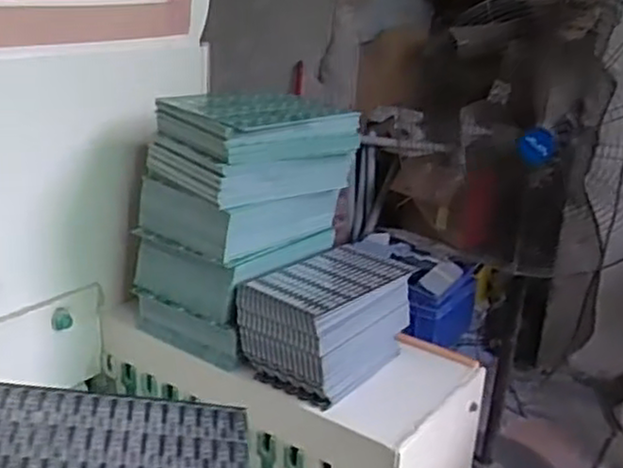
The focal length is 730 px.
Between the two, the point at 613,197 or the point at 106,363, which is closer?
the point at 106,363

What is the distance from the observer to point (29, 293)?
2.556 feet

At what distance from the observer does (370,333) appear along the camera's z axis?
0.756 m

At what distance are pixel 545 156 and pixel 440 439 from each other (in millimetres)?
1132

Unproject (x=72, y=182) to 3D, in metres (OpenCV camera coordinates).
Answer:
(-0.257, -0.055, 0.776)

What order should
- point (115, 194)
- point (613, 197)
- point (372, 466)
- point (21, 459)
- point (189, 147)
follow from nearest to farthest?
point (21, 459) → point (372, 466) → point (189, 147) → point (115, 194) → point (613, 197)

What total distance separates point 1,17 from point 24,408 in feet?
1.366

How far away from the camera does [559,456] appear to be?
2344 millimetres

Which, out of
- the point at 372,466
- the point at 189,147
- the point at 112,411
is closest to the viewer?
the point at 112,411

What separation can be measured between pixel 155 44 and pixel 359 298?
371mm

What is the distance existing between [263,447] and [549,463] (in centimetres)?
179.0

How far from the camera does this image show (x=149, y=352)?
84.6 cm

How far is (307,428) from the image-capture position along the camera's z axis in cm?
71.9

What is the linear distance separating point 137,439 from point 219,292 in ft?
1.005

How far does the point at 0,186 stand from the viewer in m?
0.712

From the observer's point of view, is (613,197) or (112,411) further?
(613,197)

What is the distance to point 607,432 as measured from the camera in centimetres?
257.6

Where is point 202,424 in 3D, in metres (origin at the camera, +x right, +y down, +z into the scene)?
(-0.071, 0.123, 0.470)

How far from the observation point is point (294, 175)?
0.763 meters

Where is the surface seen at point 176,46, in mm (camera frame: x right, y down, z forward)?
(-161, -223, 864)

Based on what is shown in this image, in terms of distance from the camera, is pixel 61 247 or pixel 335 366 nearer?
pixel 335 366

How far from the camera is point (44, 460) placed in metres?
0.422

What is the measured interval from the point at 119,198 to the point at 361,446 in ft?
1.315
